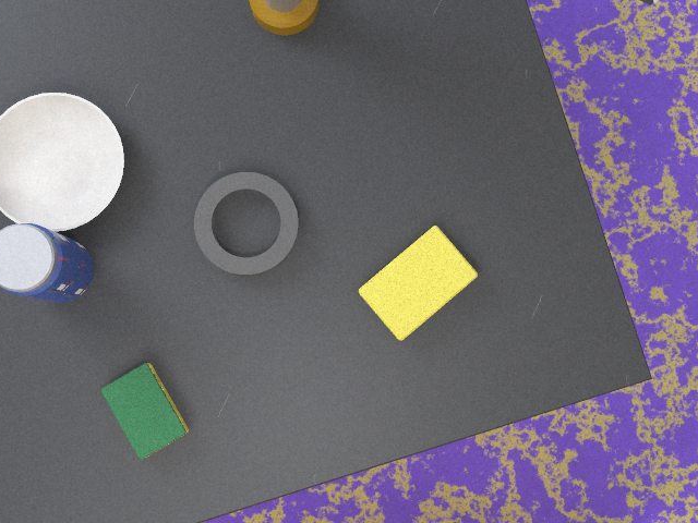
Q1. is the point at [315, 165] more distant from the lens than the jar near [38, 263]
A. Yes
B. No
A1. A

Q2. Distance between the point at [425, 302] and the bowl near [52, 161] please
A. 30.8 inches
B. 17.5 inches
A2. B

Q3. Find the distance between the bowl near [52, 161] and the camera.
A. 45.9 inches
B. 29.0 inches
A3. A

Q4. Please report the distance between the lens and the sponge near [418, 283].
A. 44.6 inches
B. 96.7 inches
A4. A

